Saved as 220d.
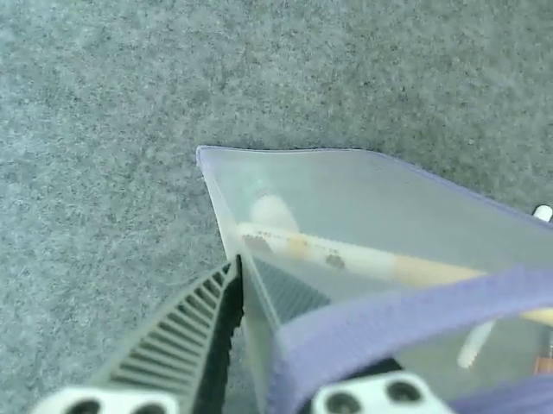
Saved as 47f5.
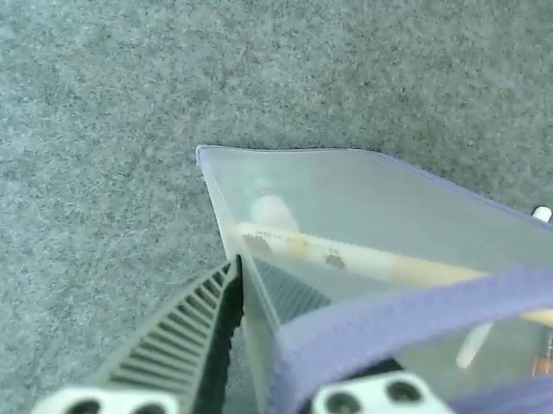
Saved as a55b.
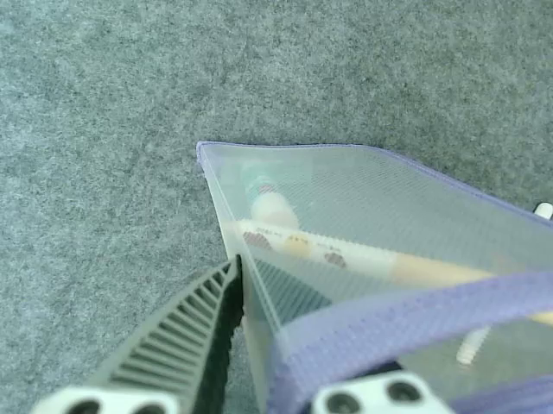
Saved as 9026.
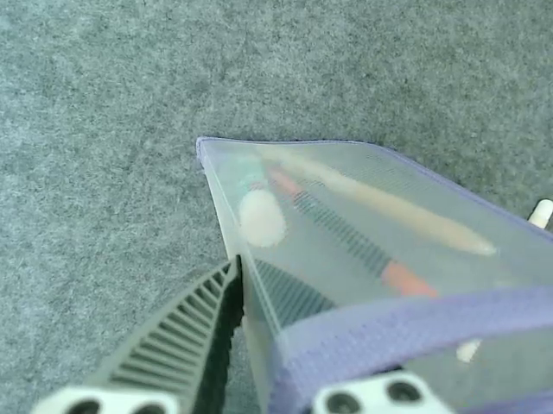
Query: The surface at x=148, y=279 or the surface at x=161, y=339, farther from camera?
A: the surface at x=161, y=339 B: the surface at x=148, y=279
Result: B
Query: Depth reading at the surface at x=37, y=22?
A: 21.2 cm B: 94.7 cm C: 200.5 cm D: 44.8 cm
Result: A
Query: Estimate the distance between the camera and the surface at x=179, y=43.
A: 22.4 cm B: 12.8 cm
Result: A
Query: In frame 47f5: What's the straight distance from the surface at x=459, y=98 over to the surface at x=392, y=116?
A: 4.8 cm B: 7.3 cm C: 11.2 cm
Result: A
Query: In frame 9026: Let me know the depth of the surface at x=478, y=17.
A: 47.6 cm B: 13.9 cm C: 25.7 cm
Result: C
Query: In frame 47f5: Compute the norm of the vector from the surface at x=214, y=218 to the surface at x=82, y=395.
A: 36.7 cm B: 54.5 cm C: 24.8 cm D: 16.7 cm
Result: D
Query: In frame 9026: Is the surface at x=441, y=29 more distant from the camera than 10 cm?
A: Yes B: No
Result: A
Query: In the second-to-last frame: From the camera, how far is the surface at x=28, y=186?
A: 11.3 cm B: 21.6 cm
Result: B
